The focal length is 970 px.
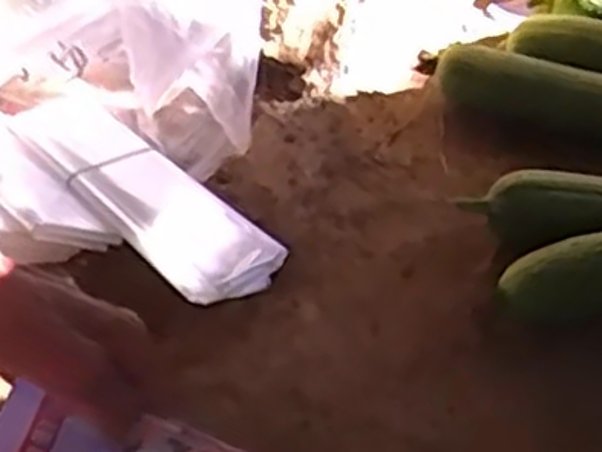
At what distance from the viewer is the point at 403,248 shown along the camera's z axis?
63.9 centimetres

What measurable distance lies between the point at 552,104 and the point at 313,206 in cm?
19.5

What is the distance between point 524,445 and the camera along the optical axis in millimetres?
536

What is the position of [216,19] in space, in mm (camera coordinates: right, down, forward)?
(-61, -151, 718)

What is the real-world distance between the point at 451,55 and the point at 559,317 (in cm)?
25.9

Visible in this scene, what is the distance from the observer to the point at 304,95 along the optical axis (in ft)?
2.490

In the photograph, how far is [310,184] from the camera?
69.7cm

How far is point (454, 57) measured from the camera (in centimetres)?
74.1

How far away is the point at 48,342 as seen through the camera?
0.432 meters

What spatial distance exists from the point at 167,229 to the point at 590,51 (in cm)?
33.5

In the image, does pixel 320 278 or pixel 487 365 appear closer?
pixel 487 365

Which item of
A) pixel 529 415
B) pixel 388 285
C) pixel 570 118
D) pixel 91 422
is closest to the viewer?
pixel 91 422

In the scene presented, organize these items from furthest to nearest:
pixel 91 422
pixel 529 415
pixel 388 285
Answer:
pixel 388 285 > pixel 529 415 > pixel 91 422

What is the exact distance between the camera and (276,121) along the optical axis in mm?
748

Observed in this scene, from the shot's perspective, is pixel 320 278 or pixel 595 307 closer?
pixel 595 307

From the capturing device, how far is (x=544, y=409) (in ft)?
1.788

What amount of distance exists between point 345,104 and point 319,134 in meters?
0.040

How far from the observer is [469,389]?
562 mm

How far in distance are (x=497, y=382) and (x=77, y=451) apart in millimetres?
241

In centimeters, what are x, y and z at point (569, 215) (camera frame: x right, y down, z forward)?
(17.1, -0.7, 60.7)

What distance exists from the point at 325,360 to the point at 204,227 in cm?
12.7

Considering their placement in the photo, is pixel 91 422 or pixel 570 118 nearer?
pixel 91 422

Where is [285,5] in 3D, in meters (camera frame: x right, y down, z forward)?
(-0.011, -0.169, 0.749)
